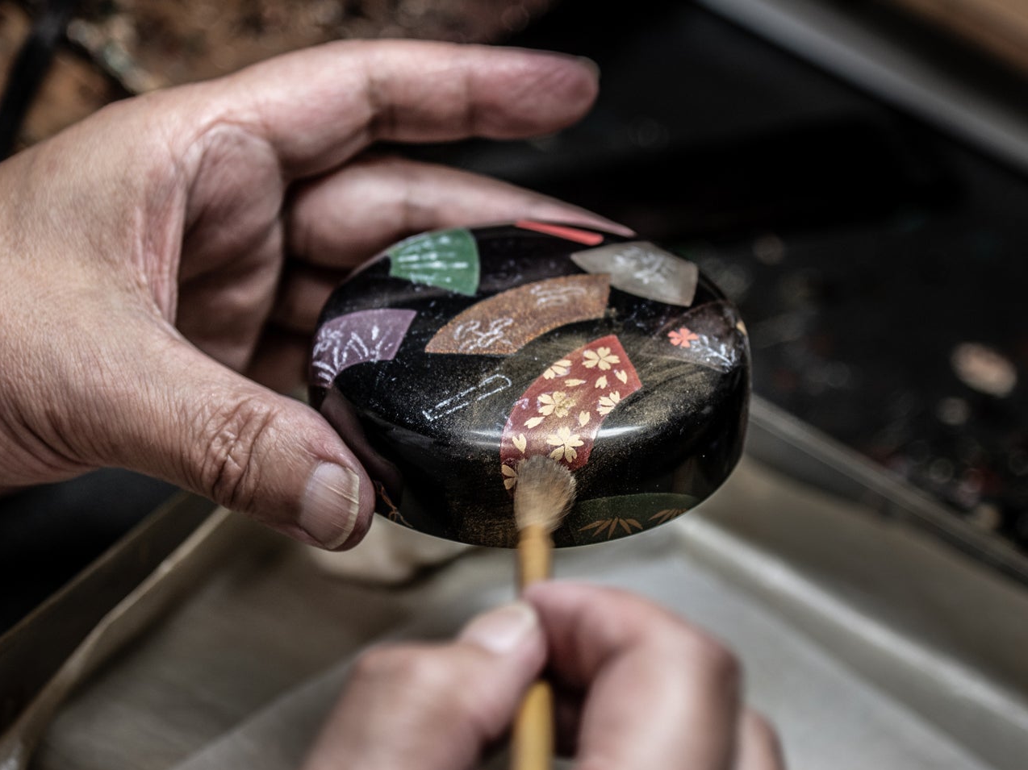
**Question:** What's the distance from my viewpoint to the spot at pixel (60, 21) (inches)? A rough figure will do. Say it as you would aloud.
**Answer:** fifteen inches

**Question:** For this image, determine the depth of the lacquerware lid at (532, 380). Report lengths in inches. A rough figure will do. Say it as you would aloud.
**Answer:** eleven inches

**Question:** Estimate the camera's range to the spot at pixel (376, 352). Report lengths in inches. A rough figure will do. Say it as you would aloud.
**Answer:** eleven inches

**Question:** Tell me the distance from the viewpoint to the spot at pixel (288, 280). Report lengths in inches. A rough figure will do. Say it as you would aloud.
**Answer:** fourteen inches

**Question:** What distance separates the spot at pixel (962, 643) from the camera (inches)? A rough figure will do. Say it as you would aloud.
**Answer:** fifteen inches

